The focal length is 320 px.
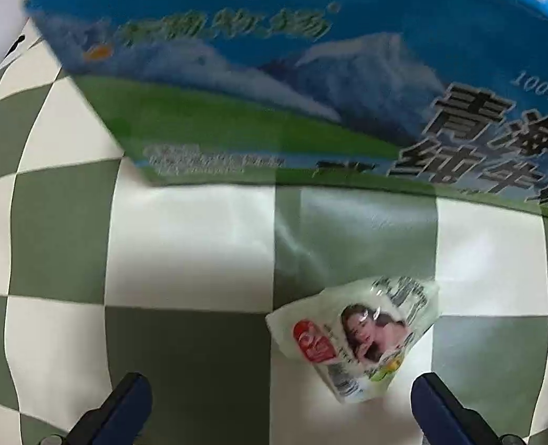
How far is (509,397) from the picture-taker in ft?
0.393

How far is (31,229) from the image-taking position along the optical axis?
0.153 meters

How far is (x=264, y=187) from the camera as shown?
0.504 feet

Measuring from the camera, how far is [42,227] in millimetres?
153

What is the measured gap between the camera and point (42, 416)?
0.401 feet

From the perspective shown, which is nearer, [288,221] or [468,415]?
[468,415]

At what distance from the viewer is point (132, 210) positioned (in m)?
0.155

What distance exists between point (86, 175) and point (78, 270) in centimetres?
5.3

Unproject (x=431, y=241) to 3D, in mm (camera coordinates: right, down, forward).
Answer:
(74, 6, 143)

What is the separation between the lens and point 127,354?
0.136 m

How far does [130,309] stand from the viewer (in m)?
0.141

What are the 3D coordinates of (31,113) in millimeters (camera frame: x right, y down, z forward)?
(-166, -87, 176)

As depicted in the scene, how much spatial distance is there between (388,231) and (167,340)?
114 mm

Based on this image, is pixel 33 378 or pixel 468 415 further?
pixel 33 378

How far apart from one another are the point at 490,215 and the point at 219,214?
138 mm

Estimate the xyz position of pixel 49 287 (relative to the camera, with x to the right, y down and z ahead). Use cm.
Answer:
(-12.0, 2.8, 14.4)

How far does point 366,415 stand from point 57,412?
0.160m

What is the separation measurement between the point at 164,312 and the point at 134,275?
24 mm

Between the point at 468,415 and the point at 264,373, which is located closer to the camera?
the point at 468,415

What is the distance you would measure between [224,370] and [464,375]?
0.381 feet

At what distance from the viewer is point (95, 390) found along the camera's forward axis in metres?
0.130
